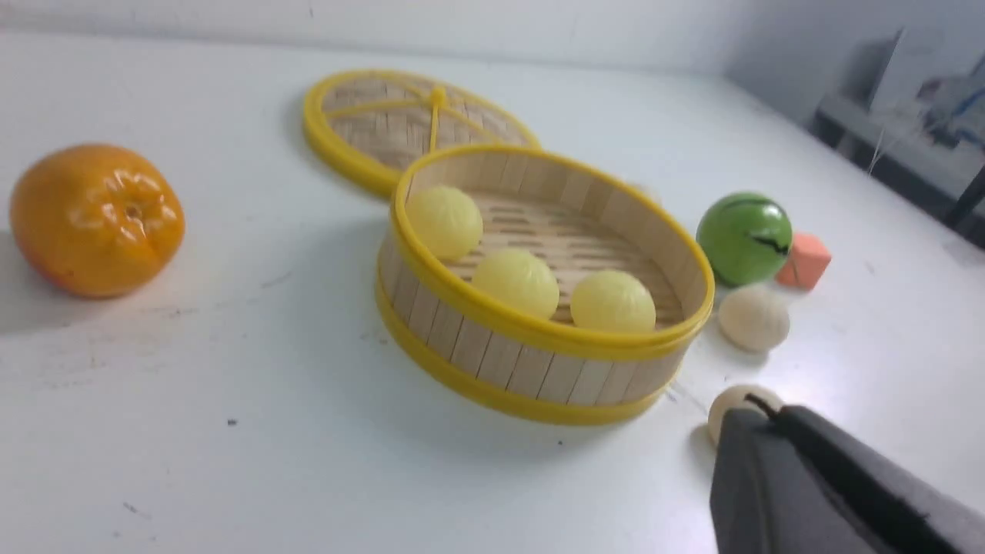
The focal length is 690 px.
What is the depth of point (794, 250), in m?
0.608
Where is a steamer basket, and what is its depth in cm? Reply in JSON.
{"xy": [552, 372], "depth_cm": 39.2}
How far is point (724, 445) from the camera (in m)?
0.113
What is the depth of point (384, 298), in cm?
43.8
